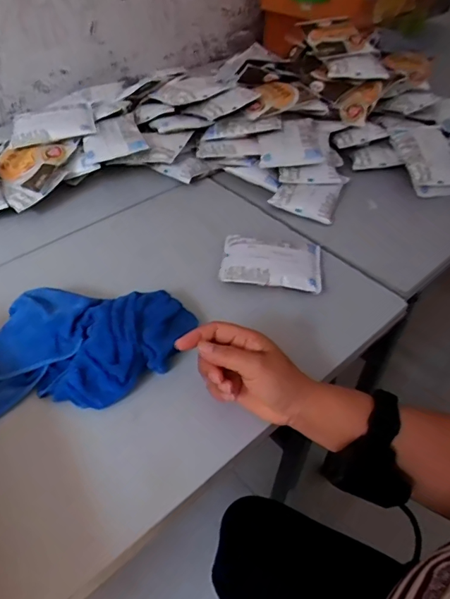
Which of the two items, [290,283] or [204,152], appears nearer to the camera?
[290,283]

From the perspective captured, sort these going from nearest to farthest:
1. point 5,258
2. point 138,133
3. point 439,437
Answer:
point 439,437, point 5,258, point 138,133

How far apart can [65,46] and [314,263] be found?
73.9cm

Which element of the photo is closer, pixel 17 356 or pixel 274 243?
pixel 17 356

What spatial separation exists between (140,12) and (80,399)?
3.200 feet

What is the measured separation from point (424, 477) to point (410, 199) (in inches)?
20.33

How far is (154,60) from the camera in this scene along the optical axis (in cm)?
119.4

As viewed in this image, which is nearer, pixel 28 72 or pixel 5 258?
pixel 5 258

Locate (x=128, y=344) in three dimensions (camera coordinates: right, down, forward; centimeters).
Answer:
(-9.9, 4.7, 47.3)

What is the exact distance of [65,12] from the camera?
36.33 inches

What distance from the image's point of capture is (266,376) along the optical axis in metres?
0.417

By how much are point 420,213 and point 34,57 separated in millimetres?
805

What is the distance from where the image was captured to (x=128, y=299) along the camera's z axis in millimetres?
520

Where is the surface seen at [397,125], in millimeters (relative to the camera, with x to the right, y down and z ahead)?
(315, -318, 841)

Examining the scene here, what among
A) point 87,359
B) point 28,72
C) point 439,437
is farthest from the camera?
point 28,72

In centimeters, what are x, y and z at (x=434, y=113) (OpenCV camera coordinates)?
(38.8, -34.4, 85.1)

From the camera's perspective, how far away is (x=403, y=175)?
77.7 cm

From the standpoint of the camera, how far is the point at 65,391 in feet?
1.504

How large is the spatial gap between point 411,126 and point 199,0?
0.648m

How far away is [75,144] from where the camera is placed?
2.405 feet

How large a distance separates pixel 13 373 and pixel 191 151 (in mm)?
490

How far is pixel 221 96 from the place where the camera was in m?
0.788

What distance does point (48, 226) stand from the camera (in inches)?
27.44
